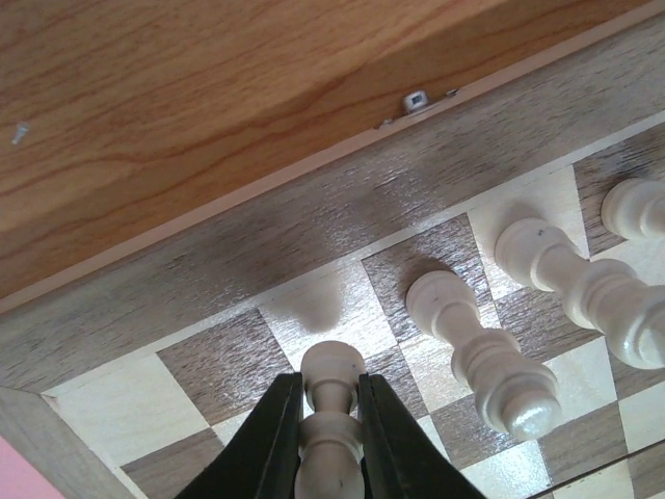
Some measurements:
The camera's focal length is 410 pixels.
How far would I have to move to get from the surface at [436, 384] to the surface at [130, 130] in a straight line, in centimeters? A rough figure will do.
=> Best guess: 12 cm.
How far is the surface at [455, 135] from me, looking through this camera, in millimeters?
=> That's 100 mm.
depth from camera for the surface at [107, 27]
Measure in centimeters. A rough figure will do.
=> Roughly 10 cm from the viewpoint.
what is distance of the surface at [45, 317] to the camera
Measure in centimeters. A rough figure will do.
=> The surface at [45, 317] sits about 10 cm away.
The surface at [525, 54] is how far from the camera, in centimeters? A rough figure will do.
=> Maybe 12 cm.
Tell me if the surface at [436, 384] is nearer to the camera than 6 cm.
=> No
